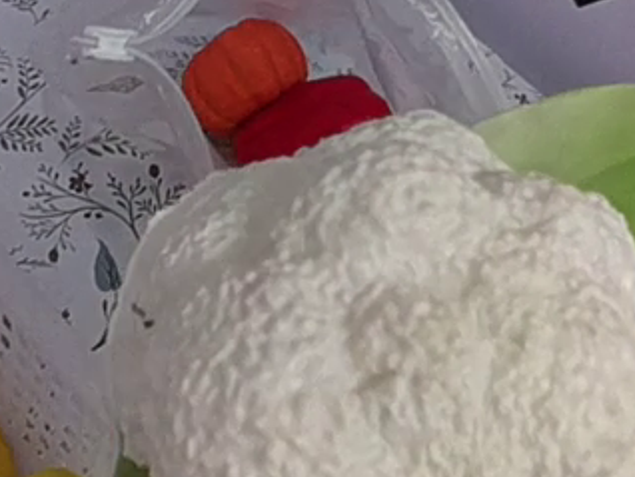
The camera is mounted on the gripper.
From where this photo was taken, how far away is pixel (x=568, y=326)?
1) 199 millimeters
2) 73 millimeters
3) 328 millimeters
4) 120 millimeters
2
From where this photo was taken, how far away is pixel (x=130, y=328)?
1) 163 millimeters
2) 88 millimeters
2
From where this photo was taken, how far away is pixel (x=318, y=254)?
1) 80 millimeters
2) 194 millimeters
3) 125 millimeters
1
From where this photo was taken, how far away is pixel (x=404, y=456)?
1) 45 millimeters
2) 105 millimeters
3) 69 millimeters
3
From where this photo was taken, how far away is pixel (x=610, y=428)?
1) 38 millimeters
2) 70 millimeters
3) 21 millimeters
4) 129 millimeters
2
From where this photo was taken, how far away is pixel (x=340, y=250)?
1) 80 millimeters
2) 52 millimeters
1
